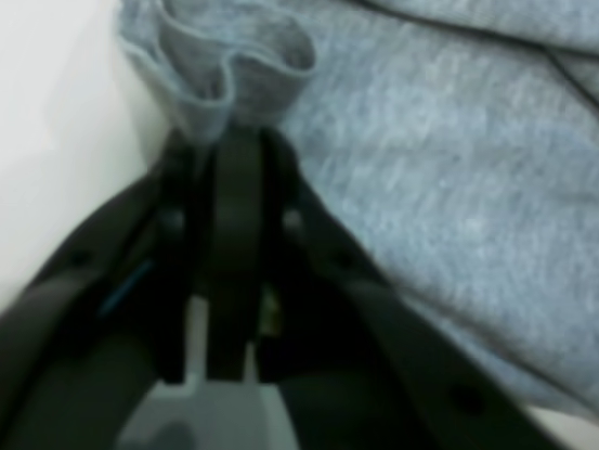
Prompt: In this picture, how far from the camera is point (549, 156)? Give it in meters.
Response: 0.193 m.

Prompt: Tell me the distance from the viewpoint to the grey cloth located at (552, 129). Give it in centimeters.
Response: 19.1 cm.

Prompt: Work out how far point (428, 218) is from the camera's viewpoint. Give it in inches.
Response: 7.1 in.

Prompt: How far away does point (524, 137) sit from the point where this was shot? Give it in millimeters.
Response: 188 mm.

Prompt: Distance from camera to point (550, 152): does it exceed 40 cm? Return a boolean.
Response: False

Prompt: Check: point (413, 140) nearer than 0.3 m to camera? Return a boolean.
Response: True

